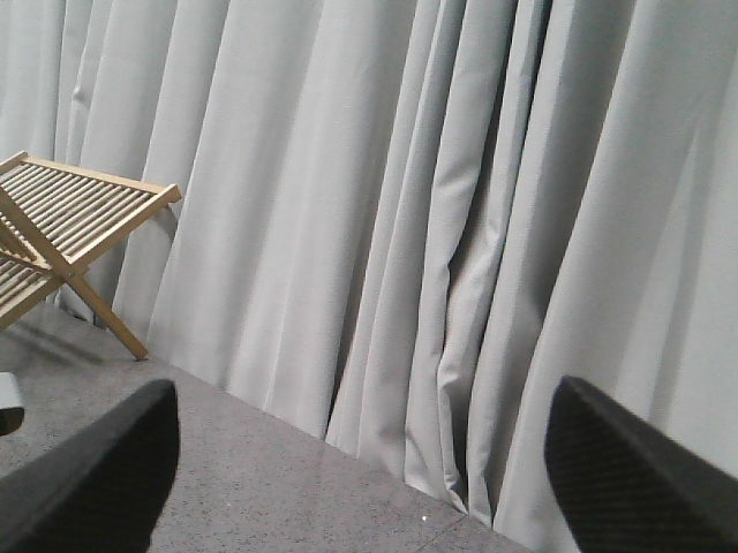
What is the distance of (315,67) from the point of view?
0.77 m

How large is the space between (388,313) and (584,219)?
236 mm

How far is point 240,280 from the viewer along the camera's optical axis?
2.736 feet

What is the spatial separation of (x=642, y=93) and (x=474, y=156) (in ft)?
0.56

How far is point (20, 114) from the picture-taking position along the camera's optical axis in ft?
3.91

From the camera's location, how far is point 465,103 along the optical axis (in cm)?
60.8

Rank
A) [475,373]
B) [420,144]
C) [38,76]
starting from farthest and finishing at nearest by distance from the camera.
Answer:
[38,76]
[420,144]
[475,373]

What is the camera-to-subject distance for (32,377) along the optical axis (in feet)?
2.38

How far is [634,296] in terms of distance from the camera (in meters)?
0.55

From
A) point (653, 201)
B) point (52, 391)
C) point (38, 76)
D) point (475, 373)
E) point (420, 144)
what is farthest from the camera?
point (38, 76)

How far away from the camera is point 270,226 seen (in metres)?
0.83

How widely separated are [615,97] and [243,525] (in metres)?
0.51

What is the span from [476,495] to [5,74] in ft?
4.17

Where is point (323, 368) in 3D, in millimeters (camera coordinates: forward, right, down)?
(724, -64, 133)

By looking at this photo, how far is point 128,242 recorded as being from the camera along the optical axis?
3.087 feet

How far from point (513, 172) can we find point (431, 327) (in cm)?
18.5

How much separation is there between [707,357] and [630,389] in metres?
0.07

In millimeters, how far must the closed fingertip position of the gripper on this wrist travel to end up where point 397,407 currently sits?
564

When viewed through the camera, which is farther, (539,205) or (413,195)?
(413,195)

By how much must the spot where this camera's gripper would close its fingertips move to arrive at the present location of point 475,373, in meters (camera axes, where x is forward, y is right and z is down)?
(0.477, 0.107, 0.084)

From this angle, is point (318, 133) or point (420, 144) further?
point (318, 133)

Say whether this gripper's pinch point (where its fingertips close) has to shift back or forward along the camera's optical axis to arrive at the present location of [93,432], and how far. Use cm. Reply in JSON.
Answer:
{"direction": "back", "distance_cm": 2.8}

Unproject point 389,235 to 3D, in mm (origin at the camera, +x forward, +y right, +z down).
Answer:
(657, 19, -33)

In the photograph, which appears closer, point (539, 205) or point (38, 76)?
point (539, 205)

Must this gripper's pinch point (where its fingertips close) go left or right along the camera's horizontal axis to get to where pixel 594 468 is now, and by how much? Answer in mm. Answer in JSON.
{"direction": "right", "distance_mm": 37}

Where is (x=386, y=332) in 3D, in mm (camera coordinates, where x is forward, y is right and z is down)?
(653, 16, 79)

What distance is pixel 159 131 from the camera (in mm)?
911
